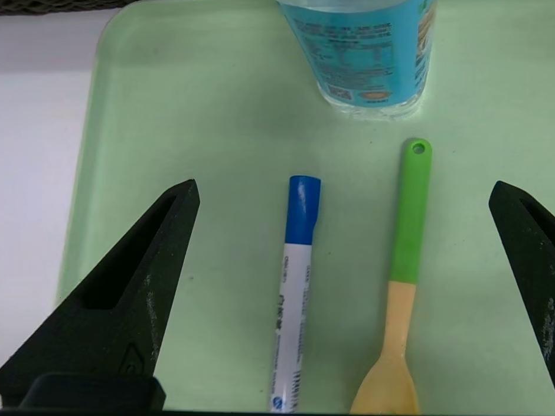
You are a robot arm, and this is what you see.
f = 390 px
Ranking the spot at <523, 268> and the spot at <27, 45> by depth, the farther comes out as the spot at <27, 45>.
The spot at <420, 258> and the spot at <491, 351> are 5.9 cm apart.
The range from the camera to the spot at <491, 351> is 18.8 cm.
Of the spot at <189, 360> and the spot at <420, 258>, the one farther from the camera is the spot at <189, 360>.
